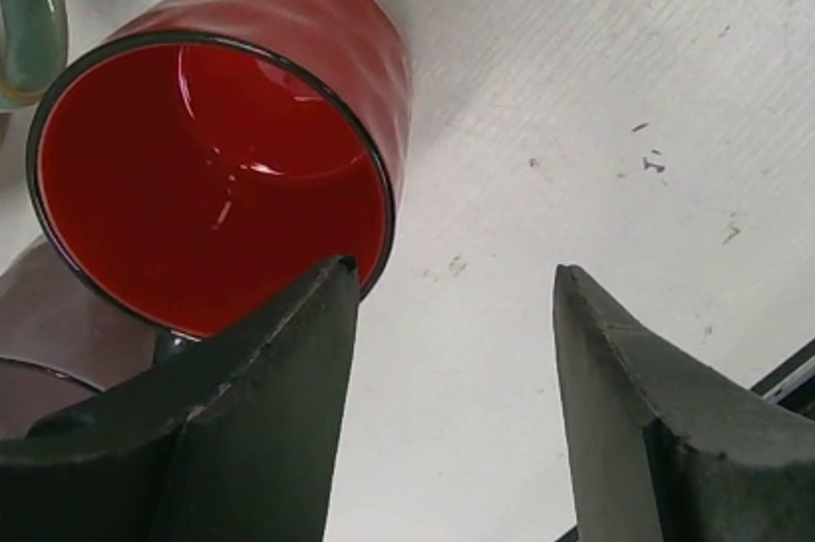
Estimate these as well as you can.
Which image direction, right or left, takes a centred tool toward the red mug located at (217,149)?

Left

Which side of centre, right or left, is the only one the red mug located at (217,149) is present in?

Left

